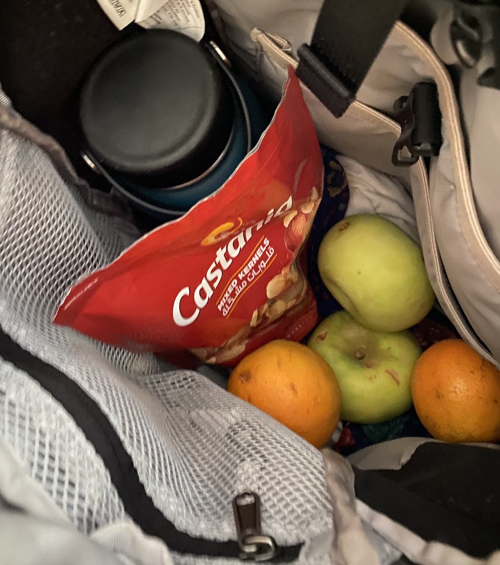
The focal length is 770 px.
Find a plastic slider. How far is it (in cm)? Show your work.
Position in the image: (417, 125)
Endpoints: (409, 166), (425, 82)
Span in pixels = √((425 - 409)² + (166 - 82)²) = 86 px
Actual span ≈ 4.3 cm
Distance from the camera = focal length · actual span / span in pixels = 770 · 4.3 / 86 = 38.5 cm
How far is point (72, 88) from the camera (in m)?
0.442
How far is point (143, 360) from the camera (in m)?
0.461
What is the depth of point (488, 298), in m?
0.391
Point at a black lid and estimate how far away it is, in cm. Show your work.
Position in the image: (157, 108)
Endpoints: (109, 49), (205, 169)
Span in pixels = √((205 - 109)² + (169 - 49)²) = 154 px
Actual span ≈ 8.6 cm
Distance from the camera = focal length · actual span / span in pixels = 770 · 8.6 / 154 = 43.0 cm
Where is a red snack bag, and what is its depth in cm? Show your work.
Position in the image: (219, 259)
Endpoints: (117, 345), (321, 162)
Span in pixels = √((321 - 117)² + (345 - 162)²) = 274 px
Actual span ≈ 15.0 cm
Distance from the camera = focal length · actual span / span in pixels = 770 · 15.0 / 274 = 42.2 cm
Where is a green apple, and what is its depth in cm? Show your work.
Position in the image: (375, 273)
Endpoints: (334, 225), (418, 321)
Span in pixels = √((418 - 334)² + (321 - 225)²) = 128 px
Actual span ≈ 7.9 cm
Distance from the camera = focal length · actual span / span in pixels = 770 · 7.9 / 128 = 47.5 cm
